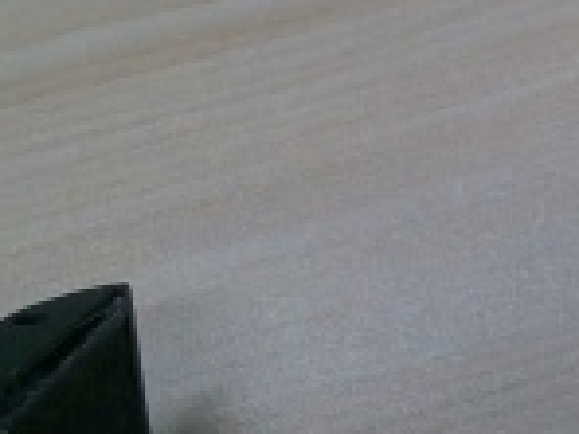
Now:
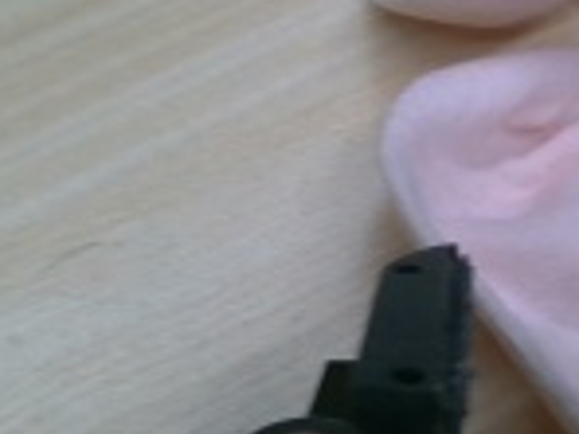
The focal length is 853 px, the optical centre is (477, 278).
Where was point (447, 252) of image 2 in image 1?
on the gripper
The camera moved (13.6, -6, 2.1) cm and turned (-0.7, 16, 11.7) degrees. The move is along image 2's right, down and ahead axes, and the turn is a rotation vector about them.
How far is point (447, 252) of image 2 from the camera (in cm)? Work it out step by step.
In image 1: it moves with the camera, so can't triangulate
Depth by eye: about 9.9 cm
